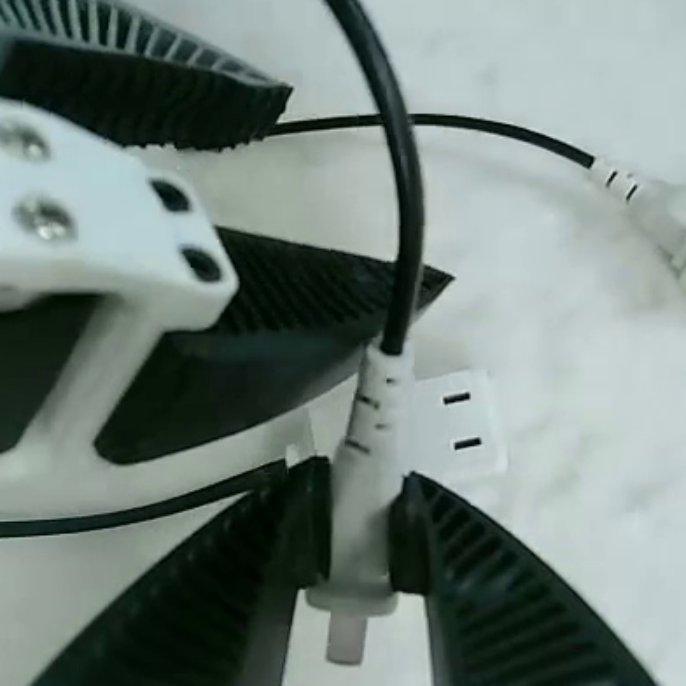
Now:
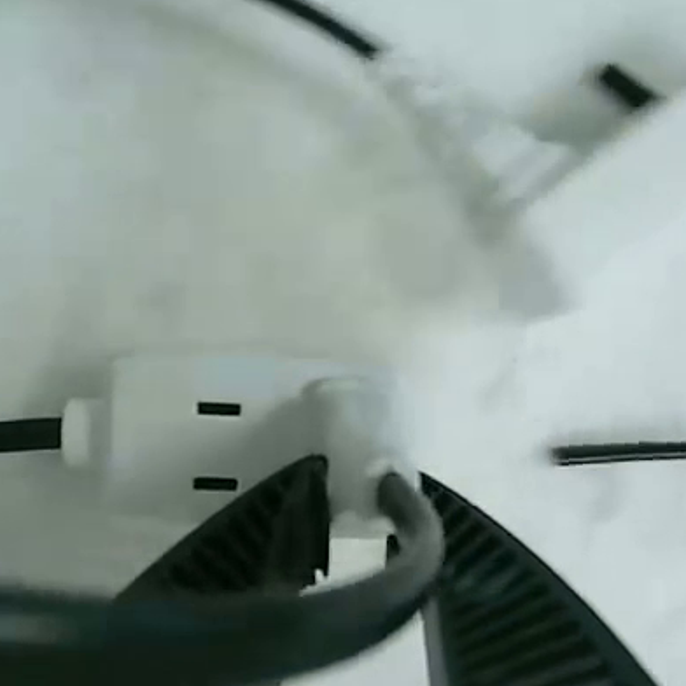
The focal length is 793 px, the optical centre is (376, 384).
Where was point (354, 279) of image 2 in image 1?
[592, 304]
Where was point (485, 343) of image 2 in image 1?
out of view
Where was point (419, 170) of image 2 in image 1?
[627, 233]
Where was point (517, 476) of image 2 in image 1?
out of view
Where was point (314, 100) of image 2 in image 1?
[551, 197]
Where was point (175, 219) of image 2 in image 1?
[470, 276]
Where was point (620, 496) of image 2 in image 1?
out of view
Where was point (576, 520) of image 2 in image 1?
out of view
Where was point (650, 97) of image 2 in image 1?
out of view
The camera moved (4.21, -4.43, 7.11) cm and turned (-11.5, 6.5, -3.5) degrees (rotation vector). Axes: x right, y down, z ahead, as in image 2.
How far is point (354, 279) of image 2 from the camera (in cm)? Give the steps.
Same point in image 1: (592, 304)
Lens distortion: small
Corrected for the turn = (592, 304) rotated by (11.5, -6.5, 3.5) degrees = (514, 153)
Shift in x = 514 - 354 = 160 px
Pixels from centre = 514 - 376 = 138 px
Depth = (focal length * move right - pixels from centre * move ahead) / shift = (793 * 4.21 - 138 * 7.11) / 160 = (3338.53 - 981.18) / 160 = 2357.35 / 160 = 14.7 cm
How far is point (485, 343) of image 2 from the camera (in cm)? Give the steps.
Same point in image 1: out of view, so can't triangulate
Estimated depth ~ 15.0 cm
